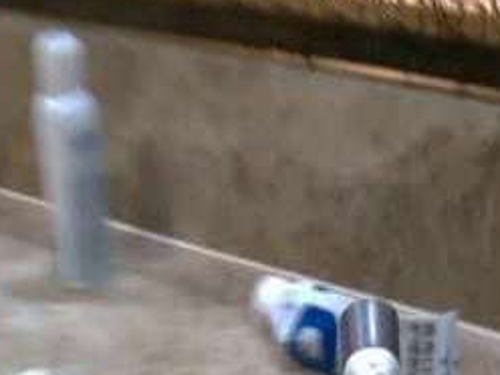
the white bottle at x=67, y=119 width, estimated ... 42 mm.
